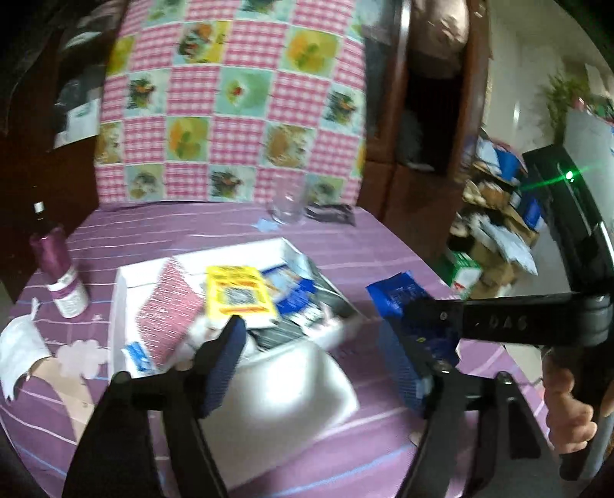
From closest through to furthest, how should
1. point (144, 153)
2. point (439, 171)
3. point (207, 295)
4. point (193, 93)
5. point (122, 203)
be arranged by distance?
point (207, 295) → point (193, 93) → point (144, 153) → point (122, 203) → point (439, 171)

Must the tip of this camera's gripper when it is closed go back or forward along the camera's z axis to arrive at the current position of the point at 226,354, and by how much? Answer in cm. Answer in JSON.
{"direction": "back", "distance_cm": 4.6}

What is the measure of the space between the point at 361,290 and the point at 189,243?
31.8 cm

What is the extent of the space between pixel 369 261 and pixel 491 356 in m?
0.28

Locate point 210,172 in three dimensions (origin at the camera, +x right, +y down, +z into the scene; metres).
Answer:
(-0.253, -0.211, 0.520)

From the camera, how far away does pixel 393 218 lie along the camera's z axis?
74.3 centimetres

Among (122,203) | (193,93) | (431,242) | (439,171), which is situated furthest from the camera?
(431,242)

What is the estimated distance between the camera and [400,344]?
8.4 centimetres

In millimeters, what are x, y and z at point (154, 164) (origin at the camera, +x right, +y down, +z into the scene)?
(-399, -233, 461)

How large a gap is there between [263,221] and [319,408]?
0.43 m

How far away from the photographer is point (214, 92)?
0.39 meters

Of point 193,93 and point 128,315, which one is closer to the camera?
point 128,315

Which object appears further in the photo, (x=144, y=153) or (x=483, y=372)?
(x=144, y=153)

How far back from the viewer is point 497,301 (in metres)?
0.08

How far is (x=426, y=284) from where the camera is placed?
38.8cm

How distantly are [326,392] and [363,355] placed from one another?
10.7cm

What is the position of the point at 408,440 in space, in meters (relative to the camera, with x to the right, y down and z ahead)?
(0.091, 0.173, 0.158)

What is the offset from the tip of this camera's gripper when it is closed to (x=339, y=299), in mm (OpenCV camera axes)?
(30, 12, 125)

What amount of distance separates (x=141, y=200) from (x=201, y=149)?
0.23m

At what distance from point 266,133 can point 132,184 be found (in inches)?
15.04

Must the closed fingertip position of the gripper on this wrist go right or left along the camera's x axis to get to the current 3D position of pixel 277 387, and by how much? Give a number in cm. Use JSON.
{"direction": "left", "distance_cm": 2.4}

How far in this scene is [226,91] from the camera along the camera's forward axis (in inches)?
15.55

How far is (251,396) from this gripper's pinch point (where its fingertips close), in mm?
72

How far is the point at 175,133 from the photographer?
430 mm

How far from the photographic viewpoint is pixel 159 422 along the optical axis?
5.41 inches

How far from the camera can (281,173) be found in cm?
56.9

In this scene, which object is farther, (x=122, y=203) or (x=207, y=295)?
(x=122, y=203)
